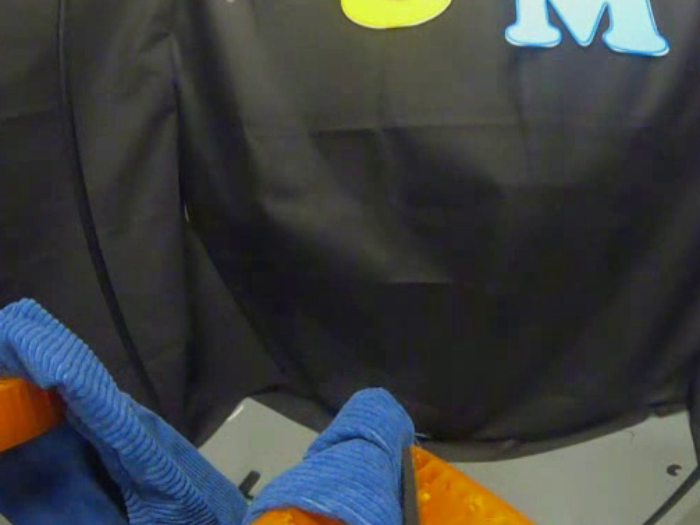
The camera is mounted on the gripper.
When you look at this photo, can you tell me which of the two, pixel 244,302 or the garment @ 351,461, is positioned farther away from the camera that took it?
pixel 244,302
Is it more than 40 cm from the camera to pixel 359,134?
yes
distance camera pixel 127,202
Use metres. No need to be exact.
0.98 m
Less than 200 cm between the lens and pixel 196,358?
yes
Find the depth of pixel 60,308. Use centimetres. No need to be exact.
82 cm
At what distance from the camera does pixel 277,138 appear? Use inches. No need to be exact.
39 in
